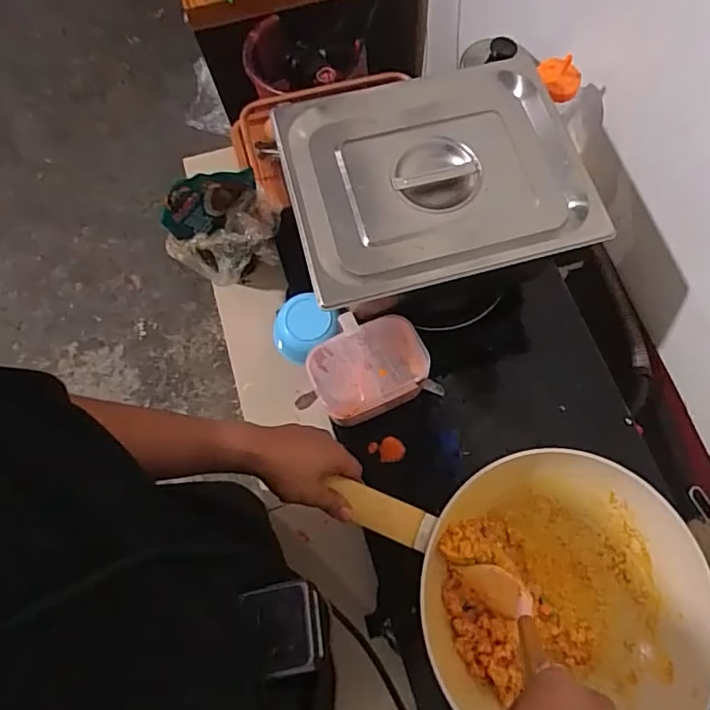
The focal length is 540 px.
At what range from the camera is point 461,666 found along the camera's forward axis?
552 millimetres

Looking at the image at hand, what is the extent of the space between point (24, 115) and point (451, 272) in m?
1.750

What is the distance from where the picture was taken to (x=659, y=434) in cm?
72.5

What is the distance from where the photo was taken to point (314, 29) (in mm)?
1106

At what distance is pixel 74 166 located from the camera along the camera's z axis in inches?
65.73

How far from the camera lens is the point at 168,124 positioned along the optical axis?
1.638 metres

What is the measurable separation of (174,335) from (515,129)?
43.85 inches

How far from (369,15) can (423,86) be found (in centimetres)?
56.3

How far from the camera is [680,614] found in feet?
1.790

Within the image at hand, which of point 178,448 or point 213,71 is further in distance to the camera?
point 213,71

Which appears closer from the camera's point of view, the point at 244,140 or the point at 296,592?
the point at 296,592

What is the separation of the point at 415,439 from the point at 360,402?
0.199 meters

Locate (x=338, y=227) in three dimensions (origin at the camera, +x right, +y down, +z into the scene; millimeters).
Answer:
(-18, -143, 607)

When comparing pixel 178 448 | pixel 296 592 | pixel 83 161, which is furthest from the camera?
pixel 83 161

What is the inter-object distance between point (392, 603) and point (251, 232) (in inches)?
19.36

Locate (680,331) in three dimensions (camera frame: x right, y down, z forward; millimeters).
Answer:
(442, -32, 703)

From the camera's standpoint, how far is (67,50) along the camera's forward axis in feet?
5.985

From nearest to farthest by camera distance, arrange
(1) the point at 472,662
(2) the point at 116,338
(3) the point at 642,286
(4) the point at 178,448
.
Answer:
(4) the point at 178,448
(1) the point at 472,662
(3) the point at 642,286
(2) the point at 116,338

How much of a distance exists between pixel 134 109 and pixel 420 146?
4.586ft

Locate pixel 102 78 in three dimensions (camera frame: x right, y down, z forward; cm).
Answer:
(-78.8, -87.0, 174.2)

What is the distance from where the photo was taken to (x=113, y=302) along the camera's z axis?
1523mm

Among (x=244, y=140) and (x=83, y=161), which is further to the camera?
(x=83, y=161)

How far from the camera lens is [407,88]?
627mm
